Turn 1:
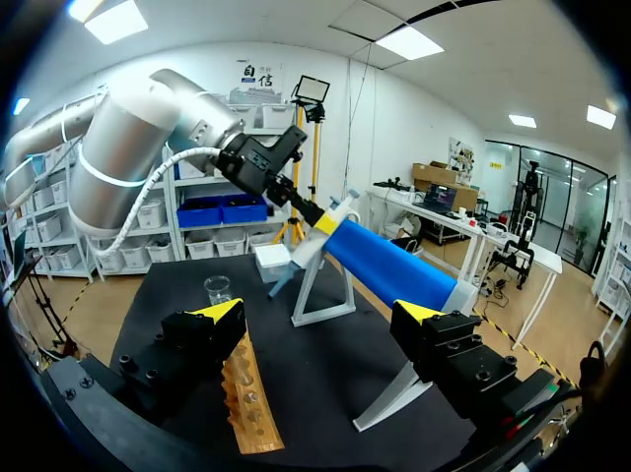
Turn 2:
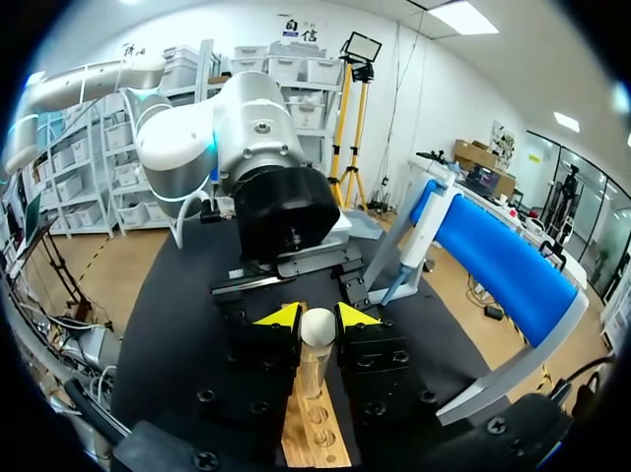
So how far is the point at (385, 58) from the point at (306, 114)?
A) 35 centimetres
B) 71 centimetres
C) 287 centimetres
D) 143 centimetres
D)
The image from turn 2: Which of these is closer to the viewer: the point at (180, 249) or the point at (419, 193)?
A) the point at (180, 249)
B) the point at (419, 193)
B)
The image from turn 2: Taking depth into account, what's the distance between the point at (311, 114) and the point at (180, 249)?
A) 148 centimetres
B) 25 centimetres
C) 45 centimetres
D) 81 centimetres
A)
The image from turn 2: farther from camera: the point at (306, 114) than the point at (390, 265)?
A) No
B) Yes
B)
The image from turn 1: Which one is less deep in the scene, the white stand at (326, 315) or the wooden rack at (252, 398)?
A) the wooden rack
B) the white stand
A)
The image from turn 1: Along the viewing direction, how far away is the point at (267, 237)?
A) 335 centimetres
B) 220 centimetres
B)
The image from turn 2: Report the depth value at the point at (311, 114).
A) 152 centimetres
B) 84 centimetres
A)
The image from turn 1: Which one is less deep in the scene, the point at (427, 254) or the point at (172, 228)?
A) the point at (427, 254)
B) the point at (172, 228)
B)
